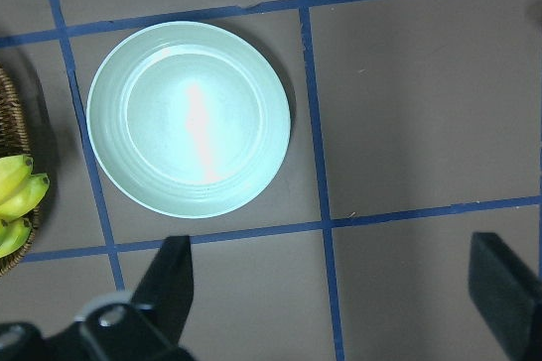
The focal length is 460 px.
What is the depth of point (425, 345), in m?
0.549
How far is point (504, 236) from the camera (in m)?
0.515
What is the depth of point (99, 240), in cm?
51.0
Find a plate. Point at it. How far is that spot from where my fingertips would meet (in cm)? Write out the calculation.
Where the fingertips would meet: pixel (329, 244), depth ≈ 15.9 cm
Plate: pixel (188, 120), depth ≈ 47.2 cm
Forward = object depth - fingertip depth = 47.2 - 15.9 = 31.3 cm
Right of the fingertips ≈ -12.2 cm
Down from the fingertips ≈ -5.0 cm
Total distance = √(forward² + right² + down²) = √(31.3² + (-12.2)² + (-5.0)²) = 34.0 cm
